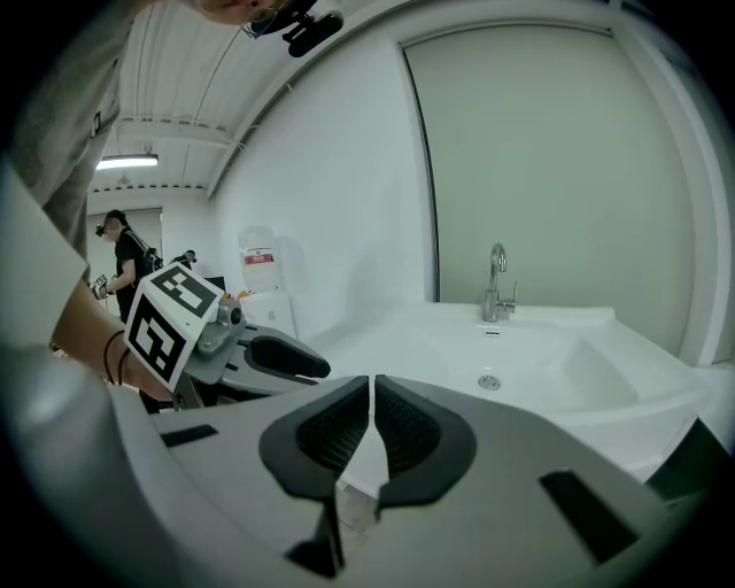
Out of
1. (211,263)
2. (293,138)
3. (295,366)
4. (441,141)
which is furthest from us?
(211,263)

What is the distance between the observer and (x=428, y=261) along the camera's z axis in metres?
0.734

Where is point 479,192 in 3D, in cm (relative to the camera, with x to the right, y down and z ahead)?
(47.7, -44.2, 62.8)

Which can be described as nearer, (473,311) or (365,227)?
(473,311)

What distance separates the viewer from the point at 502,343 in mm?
464

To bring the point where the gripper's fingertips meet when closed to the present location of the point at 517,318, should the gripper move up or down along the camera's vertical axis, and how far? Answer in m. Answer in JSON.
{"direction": "down", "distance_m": 0.037}

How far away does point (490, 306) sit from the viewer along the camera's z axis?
515 millimetres

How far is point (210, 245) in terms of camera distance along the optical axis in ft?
8.867

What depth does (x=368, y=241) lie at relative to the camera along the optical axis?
0.806 meters

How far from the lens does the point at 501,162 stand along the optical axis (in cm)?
54.1

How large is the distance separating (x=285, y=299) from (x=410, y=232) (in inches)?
38.47

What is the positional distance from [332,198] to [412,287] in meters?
0.651

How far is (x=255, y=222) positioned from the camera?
56.74 inches

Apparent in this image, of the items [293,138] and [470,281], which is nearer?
[470,281]

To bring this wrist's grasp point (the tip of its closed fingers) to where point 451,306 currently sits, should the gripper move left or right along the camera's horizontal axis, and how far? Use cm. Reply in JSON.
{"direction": "right", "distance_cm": 32.4}

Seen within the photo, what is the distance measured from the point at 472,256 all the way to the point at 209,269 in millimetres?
4113

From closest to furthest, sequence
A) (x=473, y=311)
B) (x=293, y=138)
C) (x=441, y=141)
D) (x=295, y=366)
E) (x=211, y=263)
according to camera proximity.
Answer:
(x=295, y=366), (x=473, y=311), (x=441, y=141), (x=293, y=138), (x=211, y=263)

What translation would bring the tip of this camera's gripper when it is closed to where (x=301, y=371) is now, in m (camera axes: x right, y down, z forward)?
(-0.076, 0.041, 0.084)

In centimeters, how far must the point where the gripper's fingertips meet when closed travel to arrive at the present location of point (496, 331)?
56.5

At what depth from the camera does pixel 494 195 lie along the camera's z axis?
59.7 centimetres

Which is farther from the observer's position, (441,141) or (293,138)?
(293,138)

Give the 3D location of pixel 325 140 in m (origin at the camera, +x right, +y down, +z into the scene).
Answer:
(-0.270, -0.918, 0.832)

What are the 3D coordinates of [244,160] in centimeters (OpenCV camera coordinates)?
(-152.7, -160.8, 151.8)

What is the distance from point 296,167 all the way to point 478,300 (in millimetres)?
1379

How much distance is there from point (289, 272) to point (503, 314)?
1.284 metres

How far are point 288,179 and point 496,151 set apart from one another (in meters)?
1.280

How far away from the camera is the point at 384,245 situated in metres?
0.764
